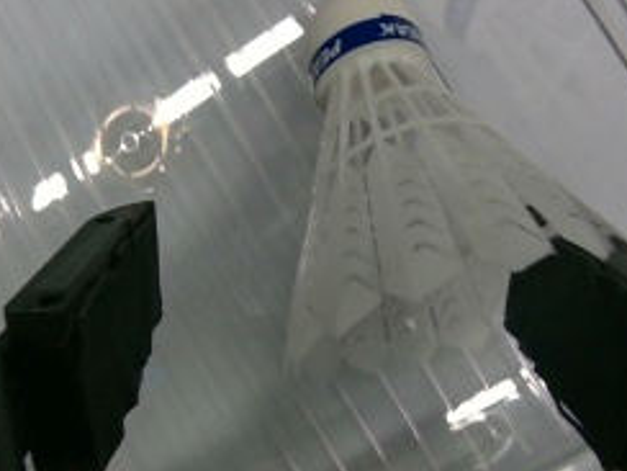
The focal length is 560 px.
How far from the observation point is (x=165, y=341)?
0.479 ft

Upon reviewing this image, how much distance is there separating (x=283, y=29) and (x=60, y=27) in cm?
6.1

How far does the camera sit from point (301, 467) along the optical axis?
0.472ft

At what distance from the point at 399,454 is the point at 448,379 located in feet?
0.074

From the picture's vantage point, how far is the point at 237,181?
5.65 inches

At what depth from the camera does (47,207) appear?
14.8cm

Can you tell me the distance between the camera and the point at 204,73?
5.64 inches

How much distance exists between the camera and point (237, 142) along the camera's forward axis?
14.3cm

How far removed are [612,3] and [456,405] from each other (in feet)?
0.340

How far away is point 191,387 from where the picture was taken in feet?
0.479

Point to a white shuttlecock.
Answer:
[402, 212]

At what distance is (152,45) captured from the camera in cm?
14.4

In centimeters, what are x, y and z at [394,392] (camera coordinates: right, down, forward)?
(2.0, 3.9, 14.1)

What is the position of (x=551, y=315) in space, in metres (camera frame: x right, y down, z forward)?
(0.037, 0.012, 0.089)

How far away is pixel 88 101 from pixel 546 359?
0.409 feet
